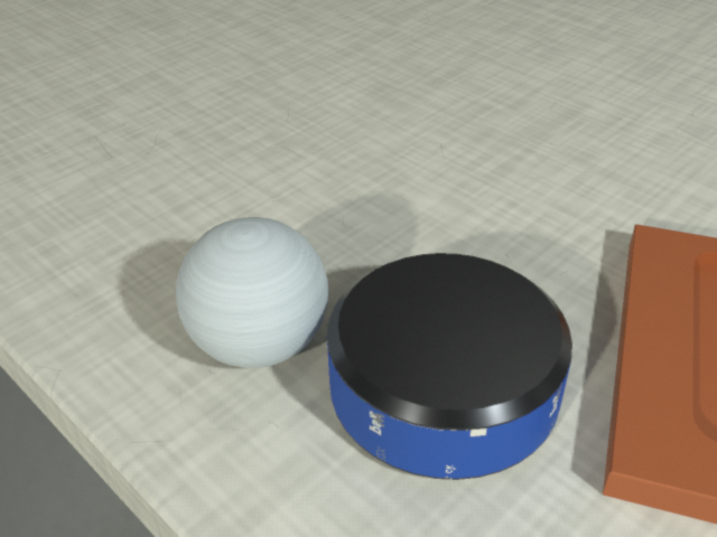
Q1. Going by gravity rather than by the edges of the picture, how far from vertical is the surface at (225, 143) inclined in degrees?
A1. 90 degrees

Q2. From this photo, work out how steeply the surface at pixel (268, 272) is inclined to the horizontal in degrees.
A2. 36 degrees

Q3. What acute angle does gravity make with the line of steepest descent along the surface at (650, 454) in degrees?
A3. 90 degrees

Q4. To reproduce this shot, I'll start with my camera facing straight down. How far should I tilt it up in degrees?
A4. 50 degrees

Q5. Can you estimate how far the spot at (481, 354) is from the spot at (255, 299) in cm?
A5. 8 cm

